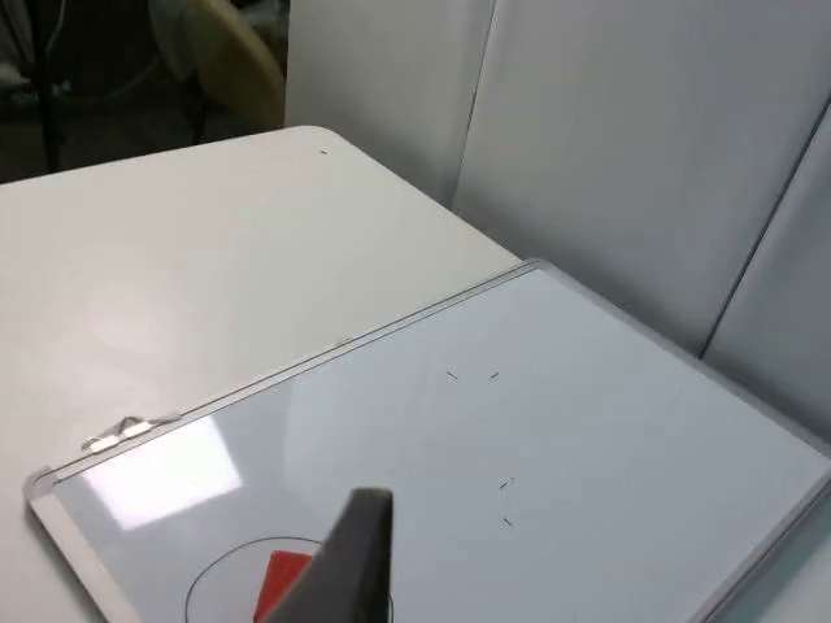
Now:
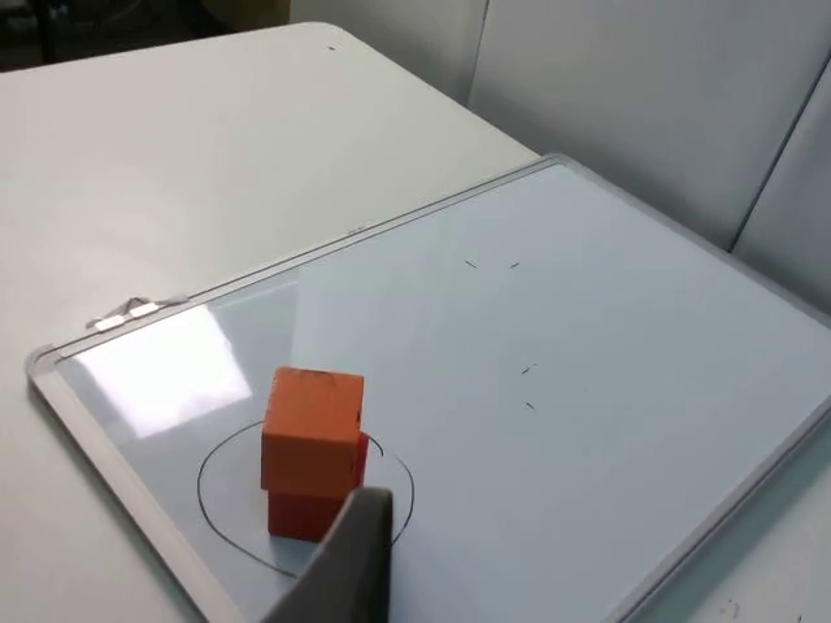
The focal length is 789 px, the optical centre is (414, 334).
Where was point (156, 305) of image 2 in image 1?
[149, 424]
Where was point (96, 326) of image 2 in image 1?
[91, 447]
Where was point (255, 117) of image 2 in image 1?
[250, 225]
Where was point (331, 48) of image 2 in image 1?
[324, 152]
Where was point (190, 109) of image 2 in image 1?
[188, 218]
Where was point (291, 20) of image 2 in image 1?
[286, 120]
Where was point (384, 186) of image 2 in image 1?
[372, 293]
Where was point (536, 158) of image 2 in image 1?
[517, 264]
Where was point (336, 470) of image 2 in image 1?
hidden
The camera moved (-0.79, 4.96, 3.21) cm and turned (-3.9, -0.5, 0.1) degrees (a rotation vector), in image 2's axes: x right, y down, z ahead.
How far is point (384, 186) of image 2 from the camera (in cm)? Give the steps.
Match in image 1: (372, 293)
Lens distortion: small
Without the rotation = (372, 293) rotated by (3.9, 0.5, -0.1) degrees = (379, 239)
Disparity in y = 239 - 186 = 53 px
Pixels from centre = 239 - 334 = -95 px
Depth = (focal length * move down - pixels from centre * move ahead) / disparity = (789 * 4.96 - (-95) * 3.21) / 53 = (3913.44 - (-304.95)) / 53 = 4218.39 / 53 = 79.6 cm
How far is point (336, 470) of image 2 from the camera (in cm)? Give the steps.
Match in image 1: hidden, so can't triangulate
Estimated depth ~ 42.4 cm
